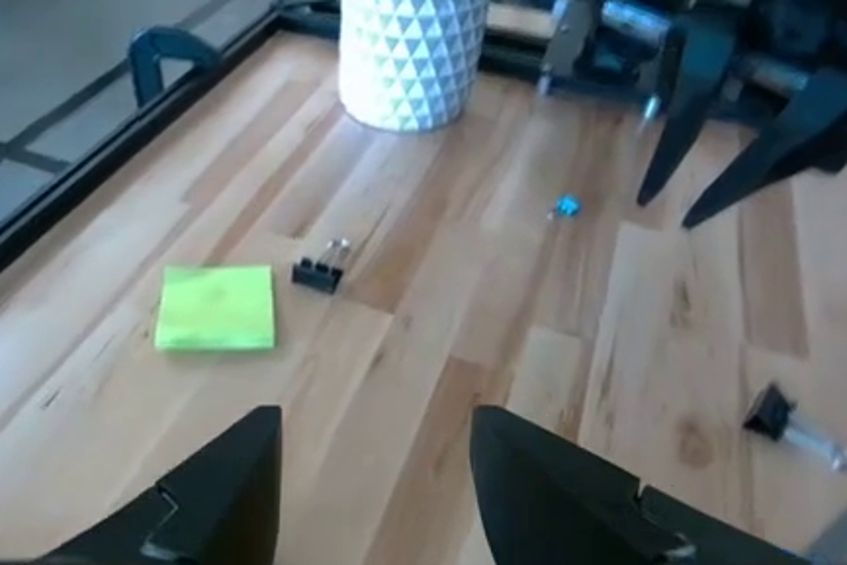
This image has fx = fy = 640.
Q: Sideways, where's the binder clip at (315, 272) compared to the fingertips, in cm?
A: 2.2 centimetres to the left, approximately.
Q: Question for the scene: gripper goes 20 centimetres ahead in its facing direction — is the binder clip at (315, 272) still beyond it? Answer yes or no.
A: yes
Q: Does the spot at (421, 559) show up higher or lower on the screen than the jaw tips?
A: The spot at (421, 559) is lower in the photo.
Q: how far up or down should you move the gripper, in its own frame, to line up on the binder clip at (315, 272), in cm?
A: Shift 6.2 centimetres down.
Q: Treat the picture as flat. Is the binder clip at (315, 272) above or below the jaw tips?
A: The binder clip at (315, 272) appears above the jaw tips in the picture.
